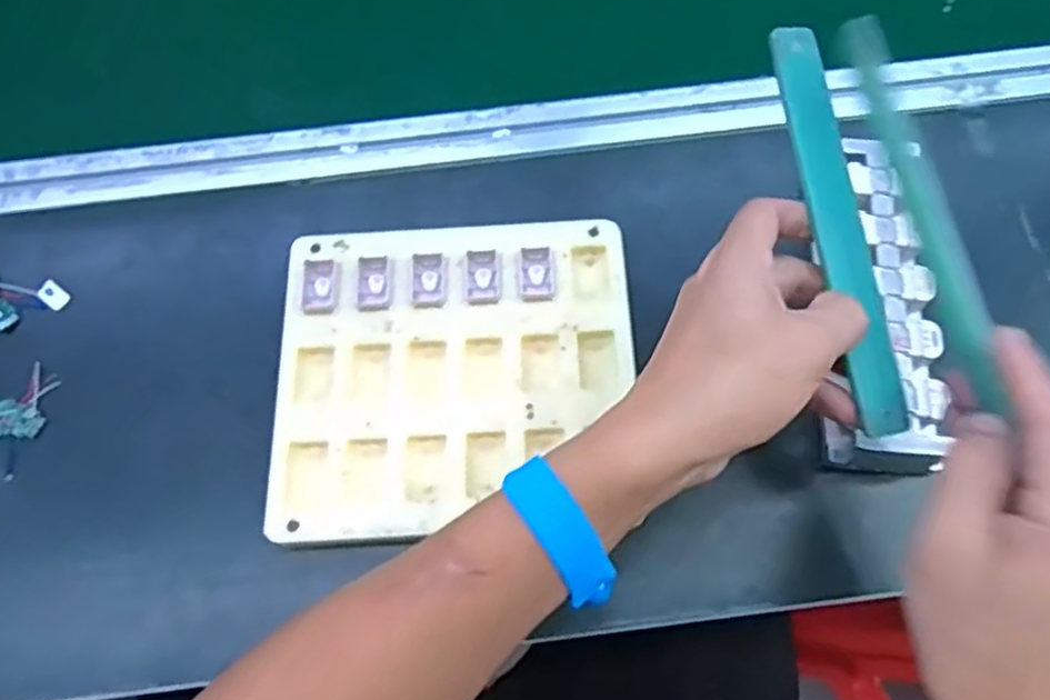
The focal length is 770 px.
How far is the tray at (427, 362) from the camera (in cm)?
44.2
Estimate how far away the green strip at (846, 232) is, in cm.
36.3
